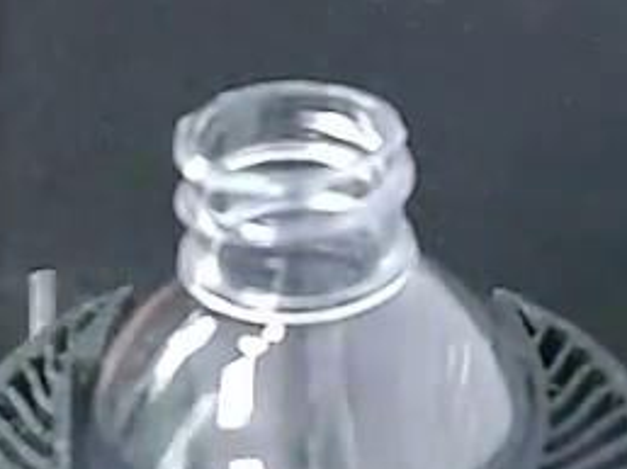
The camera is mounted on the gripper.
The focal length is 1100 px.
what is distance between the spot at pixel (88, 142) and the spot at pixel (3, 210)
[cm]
About 3.0 centimeters
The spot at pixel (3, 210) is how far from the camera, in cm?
About 30.5 centimeters
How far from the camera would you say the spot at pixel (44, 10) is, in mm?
About 331 millimeters
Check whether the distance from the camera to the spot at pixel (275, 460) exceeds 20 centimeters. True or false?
False
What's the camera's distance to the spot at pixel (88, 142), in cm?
About 31.3 centimeters
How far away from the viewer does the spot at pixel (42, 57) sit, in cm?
About 32.4 centimeters
